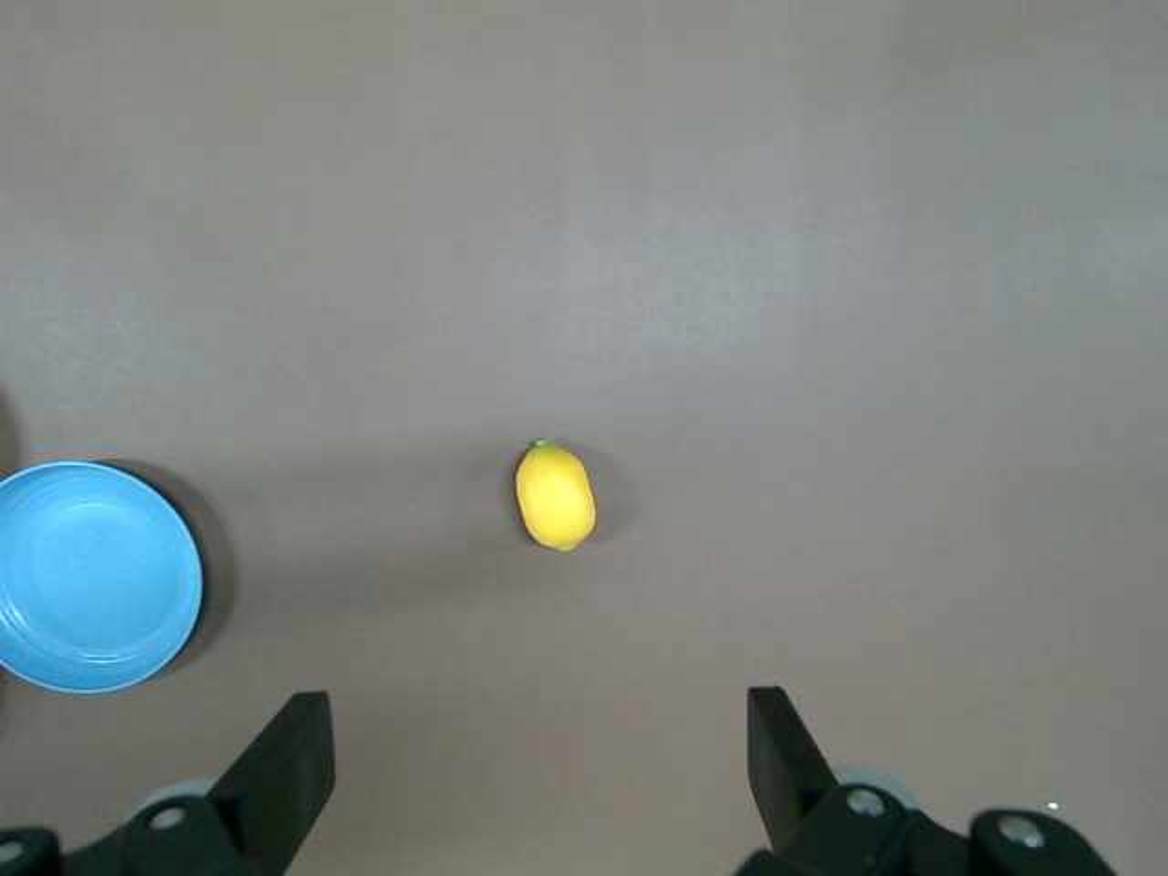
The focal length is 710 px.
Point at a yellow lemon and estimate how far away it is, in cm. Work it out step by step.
Position in the image: (553, 491)
Edge pixels: (541, 441), (568, 549)
Apparent size = √((568 - 541)² + (549 - 441)²) = 111 px
Actual size ≈ 8.9 cm
Distance from the camera = focal length · actual size / apparent size = 710 · 8.9 / 111 = 56.9 cm
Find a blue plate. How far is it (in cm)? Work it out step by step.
Position in the image: (99, 557)
Edge pixels: (101, 466), (101, 690)
Apparent size = 690 - 466 = 224 px
Actual size ≈ 19.1 cm
Distance from the camera = focal length · actual size / apparent size = 710 · 19.1 / 224 = 60.5 cm
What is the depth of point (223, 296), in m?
0.586
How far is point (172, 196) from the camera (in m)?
0.576
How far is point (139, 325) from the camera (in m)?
0.585
